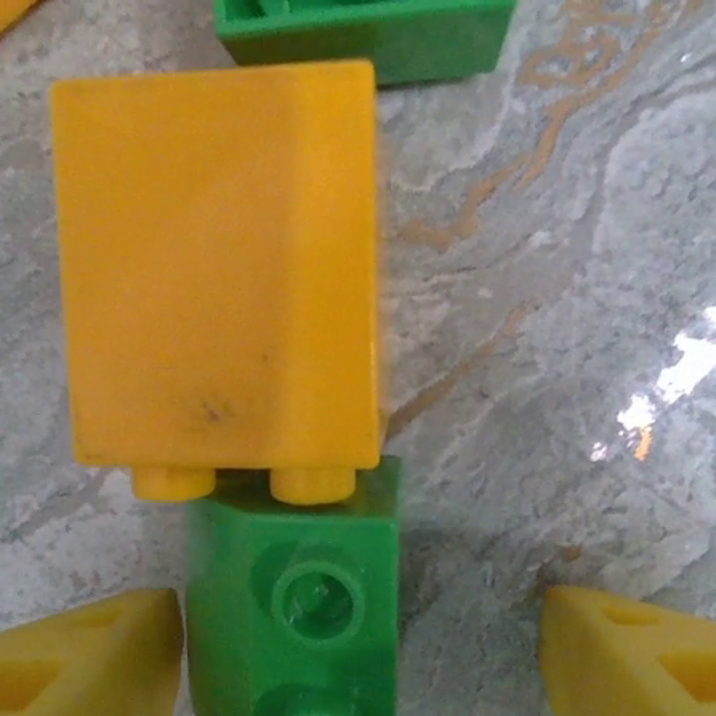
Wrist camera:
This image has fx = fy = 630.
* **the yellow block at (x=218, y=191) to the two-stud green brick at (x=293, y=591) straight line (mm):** 40
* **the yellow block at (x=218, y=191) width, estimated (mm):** 31
